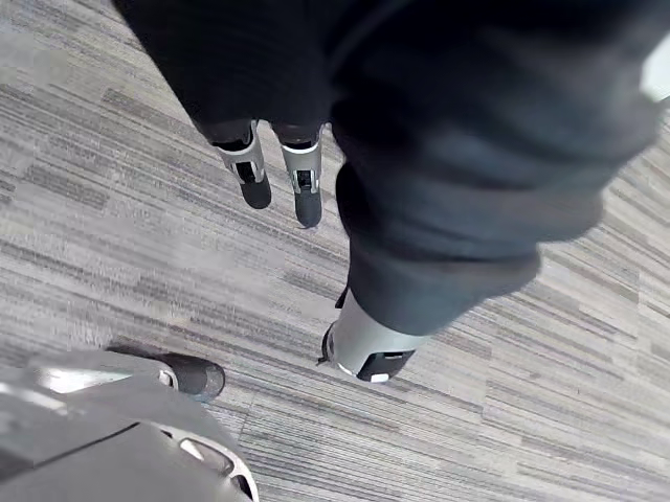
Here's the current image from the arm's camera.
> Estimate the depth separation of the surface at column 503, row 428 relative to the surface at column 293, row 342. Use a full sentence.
Subtracting the depth of the surface at column 293, row 342 from that of the surface at column 503, row 428 gives 5.1 in.
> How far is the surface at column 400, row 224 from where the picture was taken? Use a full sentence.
Seen from the camera, the surface at column 400, row 224 lies at a depth of 2.8 in.
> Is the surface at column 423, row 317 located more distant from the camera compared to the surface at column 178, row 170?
no
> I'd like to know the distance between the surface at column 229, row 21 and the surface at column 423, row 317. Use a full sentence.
Measured point to point, the surface at column 229, row 21 and the surface at column 423, row 317 are 3.4 in apart.
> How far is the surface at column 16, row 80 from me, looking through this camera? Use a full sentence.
The distance between the lens and the surface at column 16, row 80 is 19.8 in.
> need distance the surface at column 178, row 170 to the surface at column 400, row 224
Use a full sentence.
The distance separating the surface at column 178, row 170 and the surface at column 400, row 224 is roughly 23.6 in.
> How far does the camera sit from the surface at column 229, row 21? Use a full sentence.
From the lens, the surface at column 229, row 21 is about 2.5 in away.
